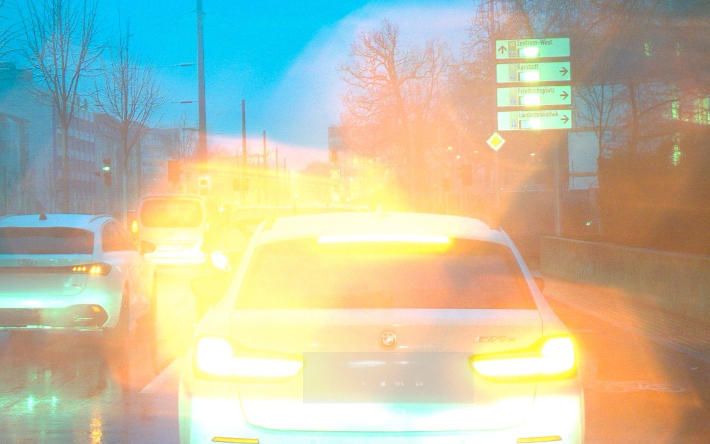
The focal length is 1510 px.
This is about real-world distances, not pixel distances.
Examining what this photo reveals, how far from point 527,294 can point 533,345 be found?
0.21 meters

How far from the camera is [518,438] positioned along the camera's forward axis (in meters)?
6.12

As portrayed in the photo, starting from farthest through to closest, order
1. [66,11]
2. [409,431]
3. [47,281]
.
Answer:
[66,11] > [47,281] > [409,431]

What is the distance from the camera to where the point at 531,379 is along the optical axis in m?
6.18

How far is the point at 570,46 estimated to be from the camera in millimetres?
35691

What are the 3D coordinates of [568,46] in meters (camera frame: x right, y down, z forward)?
(5.06, -4.13, 35.70)

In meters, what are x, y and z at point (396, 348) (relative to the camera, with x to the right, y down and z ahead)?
(0.17, 0.51, 6.11)

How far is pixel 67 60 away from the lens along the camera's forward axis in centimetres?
3408

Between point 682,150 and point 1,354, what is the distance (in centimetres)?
1758

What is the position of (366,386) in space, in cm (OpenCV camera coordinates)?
(5, 66, 613)

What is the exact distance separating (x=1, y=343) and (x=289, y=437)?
10.0m

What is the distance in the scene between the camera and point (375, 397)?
6.12m

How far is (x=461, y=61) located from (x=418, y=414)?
30.3 m

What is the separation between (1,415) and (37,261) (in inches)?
64.1

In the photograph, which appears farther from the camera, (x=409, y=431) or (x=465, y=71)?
(x=465, y=71)

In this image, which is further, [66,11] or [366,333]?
[66,11]

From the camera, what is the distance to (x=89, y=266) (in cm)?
1576

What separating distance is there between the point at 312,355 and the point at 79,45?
96.1ft

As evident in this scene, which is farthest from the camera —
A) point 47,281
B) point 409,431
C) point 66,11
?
point 66,11

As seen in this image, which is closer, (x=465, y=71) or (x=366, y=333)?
(x=366, y=333)

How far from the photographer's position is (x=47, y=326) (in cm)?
1566

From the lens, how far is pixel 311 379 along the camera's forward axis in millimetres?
6135

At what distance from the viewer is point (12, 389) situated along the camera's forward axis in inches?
613
